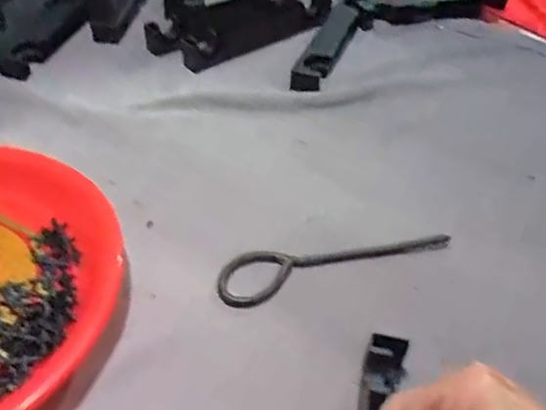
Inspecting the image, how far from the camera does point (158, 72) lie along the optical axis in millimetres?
613

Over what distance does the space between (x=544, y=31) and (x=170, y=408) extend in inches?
24.38

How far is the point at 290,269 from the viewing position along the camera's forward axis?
1.384 feet

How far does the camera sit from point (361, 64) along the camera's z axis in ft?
2.035

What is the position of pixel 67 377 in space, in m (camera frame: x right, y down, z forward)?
(-0.121, 0.101, 0.344)

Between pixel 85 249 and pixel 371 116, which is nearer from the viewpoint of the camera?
pixel 85 249

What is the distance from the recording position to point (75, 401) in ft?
1.112

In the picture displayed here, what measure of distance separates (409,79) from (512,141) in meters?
0.125

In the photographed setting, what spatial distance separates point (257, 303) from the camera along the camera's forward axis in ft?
1.315

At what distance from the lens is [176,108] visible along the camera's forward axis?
0.553 m

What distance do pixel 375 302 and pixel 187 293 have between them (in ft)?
0.434

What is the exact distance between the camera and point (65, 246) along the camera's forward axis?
0.418m

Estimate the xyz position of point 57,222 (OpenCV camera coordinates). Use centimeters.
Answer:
(-16.0, 1.3, 43.1)

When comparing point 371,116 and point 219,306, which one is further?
point 371,116

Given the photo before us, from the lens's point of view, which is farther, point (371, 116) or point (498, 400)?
point (371, 116)

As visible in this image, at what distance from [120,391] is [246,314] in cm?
9.4

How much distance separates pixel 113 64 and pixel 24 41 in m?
0.092

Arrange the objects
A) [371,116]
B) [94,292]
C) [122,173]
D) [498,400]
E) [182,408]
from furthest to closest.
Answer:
[371,116], [122,173], [94,292], [182,408], [498,400]

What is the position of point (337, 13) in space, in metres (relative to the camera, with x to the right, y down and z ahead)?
(0.075, -0.224, 0.679)

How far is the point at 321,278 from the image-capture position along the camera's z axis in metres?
0.420

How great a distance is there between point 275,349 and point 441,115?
0.303 m

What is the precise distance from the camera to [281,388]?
360 mm

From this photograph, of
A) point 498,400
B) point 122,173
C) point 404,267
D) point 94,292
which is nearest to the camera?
point 498,400
